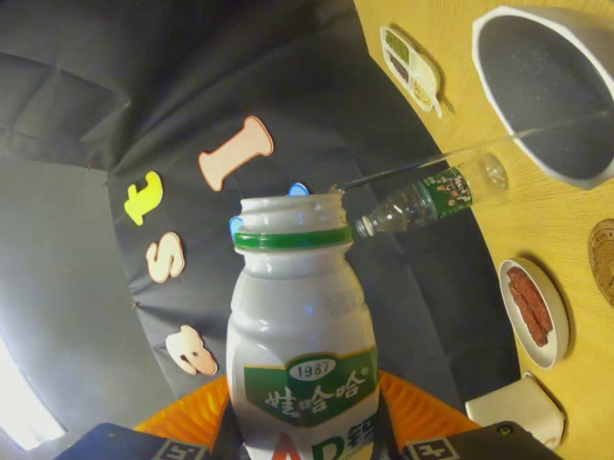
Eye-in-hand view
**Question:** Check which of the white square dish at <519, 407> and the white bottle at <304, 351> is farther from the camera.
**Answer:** the white square dish

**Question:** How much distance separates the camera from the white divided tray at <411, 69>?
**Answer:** 38.2 centimetres

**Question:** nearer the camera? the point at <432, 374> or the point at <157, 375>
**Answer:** the point at <432, 374>

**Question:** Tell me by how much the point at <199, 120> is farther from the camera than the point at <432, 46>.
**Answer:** 63.5 centimetres

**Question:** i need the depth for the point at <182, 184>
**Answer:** 95.6 centimetres

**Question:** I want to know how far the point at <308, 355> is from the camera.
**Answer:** 7.9 centimetres

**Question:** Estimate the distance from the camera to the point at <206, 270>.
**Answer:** 91.9 centimetres

